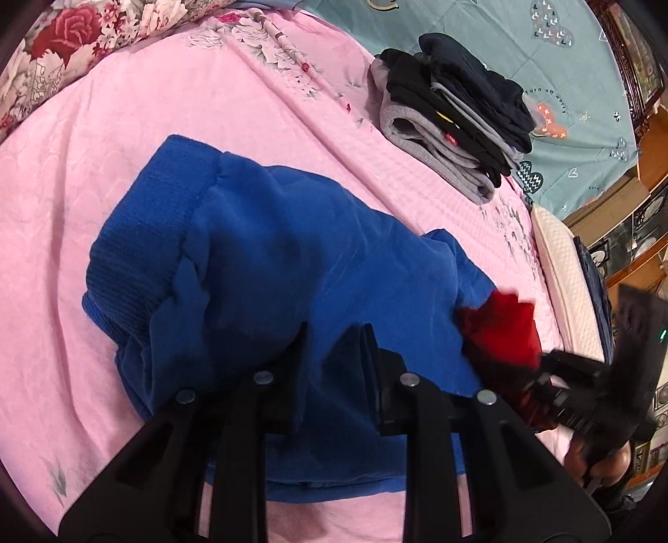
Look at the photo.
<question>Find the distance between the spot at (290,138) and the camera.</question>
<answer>0.21 m</answer>
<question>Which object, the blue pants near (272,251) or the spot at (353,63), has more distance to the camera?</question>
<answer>the spot at (353,63)</answer>
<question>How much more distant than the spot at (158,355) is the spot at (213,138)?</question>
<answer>0.10 m</answer>
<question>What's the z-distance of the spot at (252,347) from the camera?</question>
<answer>0.08 m</answer>
